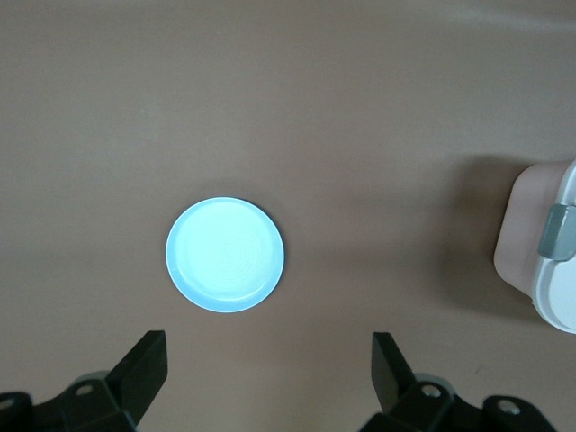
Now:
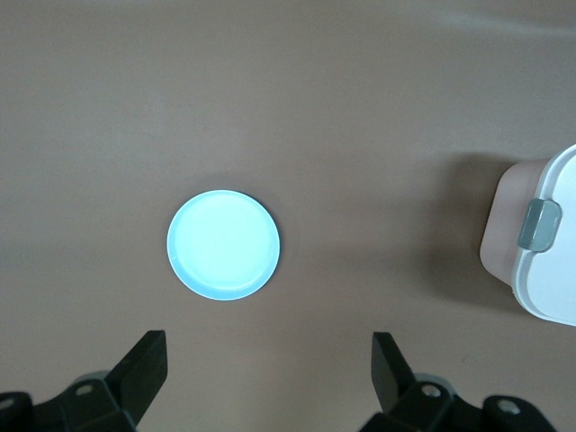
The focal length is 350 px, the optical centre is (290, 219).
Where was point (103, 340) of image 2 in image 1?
[101, 354]
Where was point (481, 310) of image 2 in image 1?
[495, 319]
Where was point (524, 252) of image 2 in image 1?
[545, 261]
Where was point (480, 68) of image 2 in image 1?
[492, 66]
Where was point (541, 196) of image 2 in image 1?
[563, 202]
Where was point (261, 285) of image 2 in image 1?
[265, 296]
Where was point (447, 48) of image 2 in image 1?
[458, 44]
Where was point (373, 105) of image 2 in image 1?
[380, 106]
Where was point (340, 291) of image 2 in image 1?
[348, 300]
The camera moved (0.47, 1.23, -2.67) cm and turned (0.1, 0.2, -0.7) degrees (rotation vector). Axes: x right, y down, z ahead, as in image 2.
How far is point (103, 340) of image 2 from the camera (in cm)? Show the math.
Same point in image 1: (101, 354)
Lens distortion: small
Without the rotation = (101, 354) rotated by (-0.1, -0.2, 0.7) degrees = (98, 353)
Parallax in y = 353 - 340 = 13 px
Pixels from centre = 353 - 219 = 134 px
Depth = (focal length * move down - pixels from centre * move ahead) / parallax = (350 * 1.23 - 134 * (-2.67)) / 13 = (430.5 - (-357.78)) / 13 = 788.28 / 13 = 60.6 cm
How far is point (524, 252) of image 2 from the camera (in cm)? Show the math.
Same point in image 1: (545, 261)
Lens distortion: small
Without the rotation = (545, 261) rotated by (-0.1, -0.2, 0.7) degrees = (543, 265)
Parallax in x = 543 - 524 = 19 px
Pixels from centre = 543 - 290 = 253 px
Depth = (focal length * move right - pixels from centre * move ahead) / parallax = (350 * 0.47 - 253 * (-2.67)) / 19 = (164.5 - (-675.51)) / 19 = 840.01 / 19 = 44.2 cm
